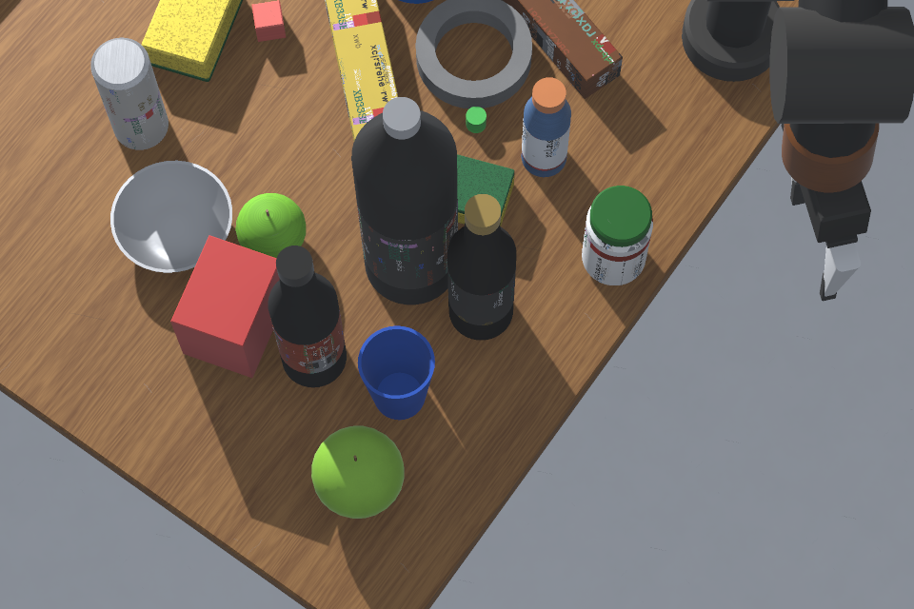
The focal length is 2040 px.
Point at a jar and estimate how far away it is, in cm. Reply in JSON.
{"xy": [617, 235], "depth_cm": 180.4}
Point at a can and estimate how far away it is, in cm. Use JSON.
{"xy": [129, 93], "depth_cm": 184.2}
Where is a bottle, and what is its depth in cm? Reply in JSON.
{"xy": [481, 272], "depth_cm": 174.1}
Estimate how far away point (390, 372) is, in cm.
186.4
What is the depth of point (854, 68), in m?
1.264
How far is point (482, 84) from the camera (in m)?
1.951
